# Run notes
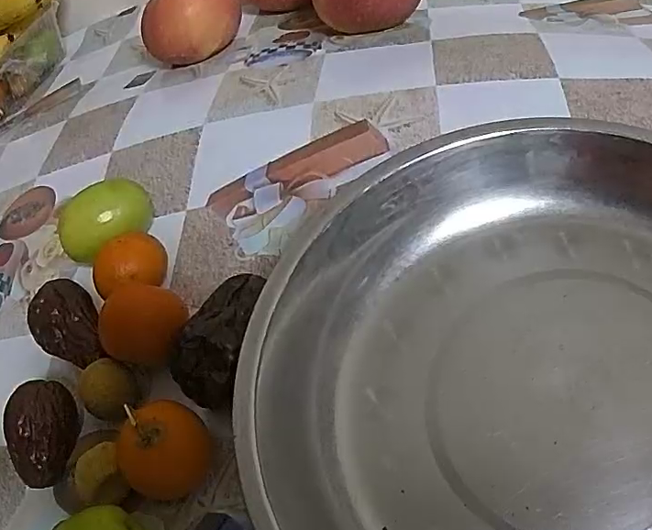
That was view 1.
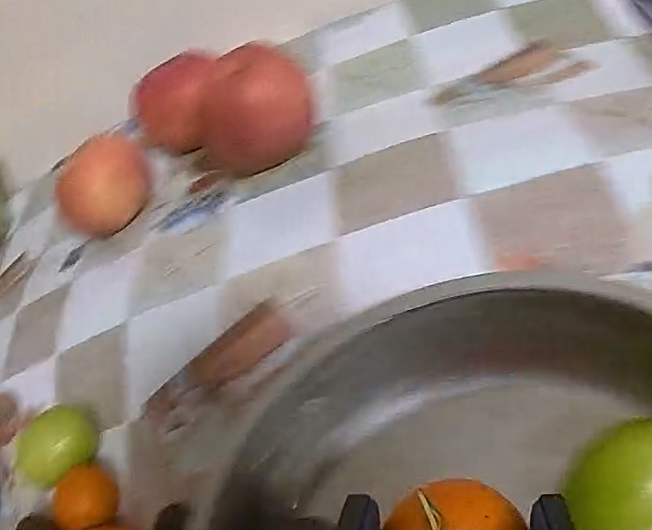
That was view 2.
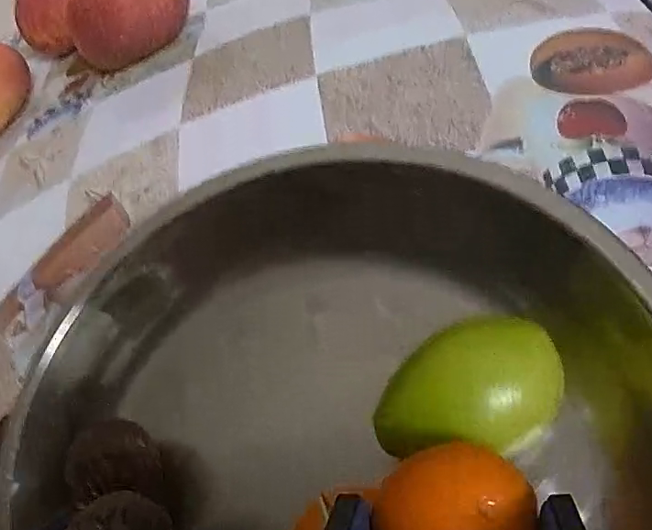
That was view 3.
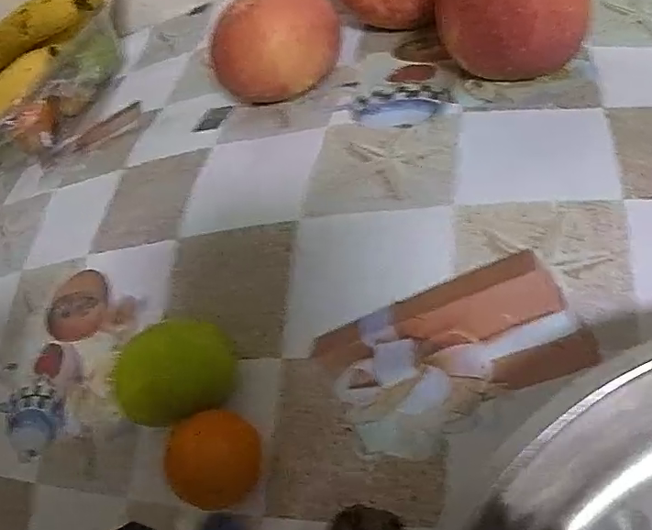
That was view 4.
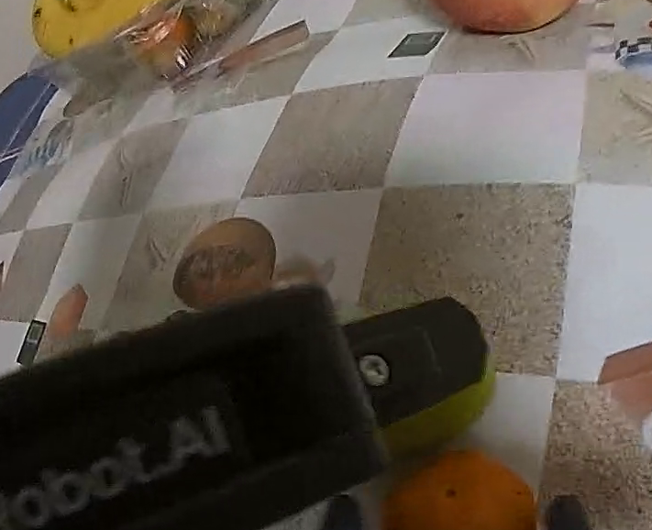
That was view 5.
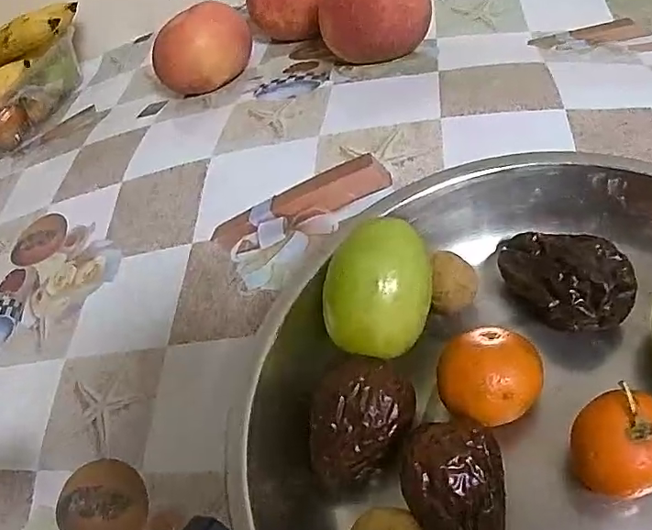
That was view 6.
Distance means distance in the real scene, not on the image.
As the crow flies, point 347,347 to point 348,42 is 232 millimetres.
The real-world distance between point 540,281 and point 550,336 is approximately 24 millimetres.
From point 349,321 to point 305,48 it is 291 millimetres.
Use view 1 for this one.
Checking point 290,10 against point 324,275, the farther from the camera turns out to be point 290,10.
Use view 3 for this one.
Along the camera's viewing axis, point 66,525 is 138 millimetres out.
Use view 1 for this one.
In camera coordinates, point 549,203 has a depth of 232 millimetres.
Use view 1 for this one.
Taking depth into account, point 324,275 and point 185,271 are 85 millimetres apart.
